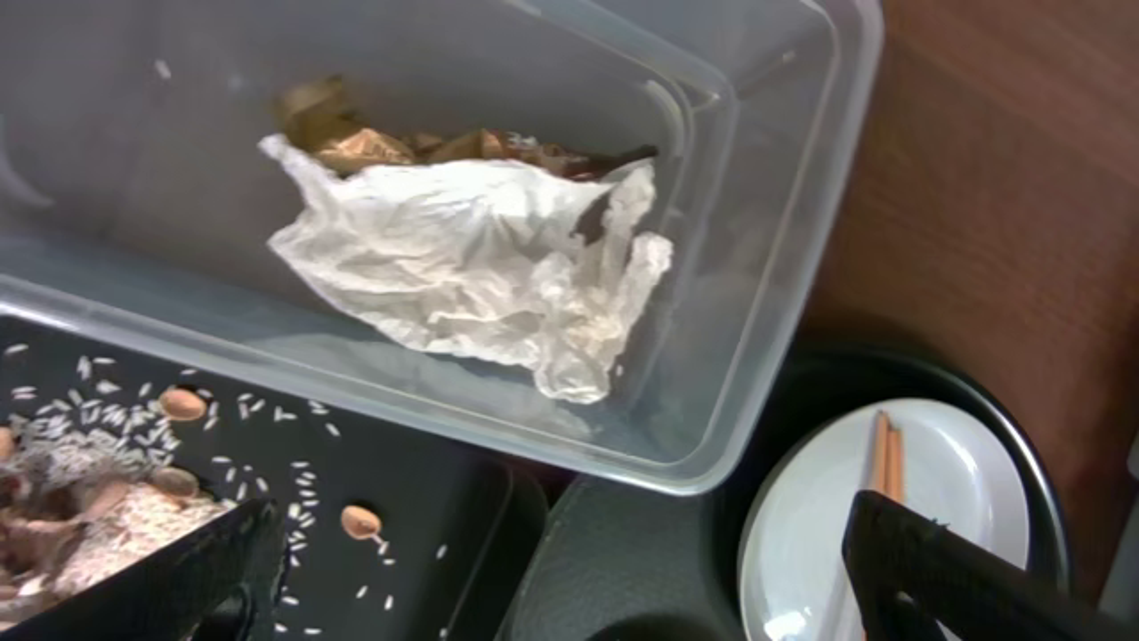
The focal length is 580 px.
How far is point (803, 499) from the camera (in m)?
0.32
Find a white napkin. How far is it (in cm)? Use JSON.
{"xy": [436, 248], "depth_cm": 24.2}
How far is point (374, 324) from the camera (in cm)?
24.4
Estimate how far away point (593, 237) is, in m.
0.28
